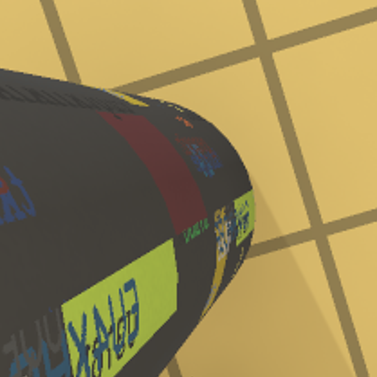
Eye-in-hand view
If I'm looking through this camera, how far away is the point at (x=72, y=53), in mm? 171
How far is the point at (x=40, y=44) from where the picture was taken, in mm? 172
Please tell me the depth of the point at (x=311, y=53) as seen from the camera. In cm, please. 16
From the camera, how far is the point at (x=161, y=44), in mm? 166
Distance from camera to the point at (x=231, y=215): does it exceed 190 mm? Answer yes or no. no
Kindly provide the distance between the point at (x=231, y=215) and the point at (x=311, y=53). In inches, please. 2
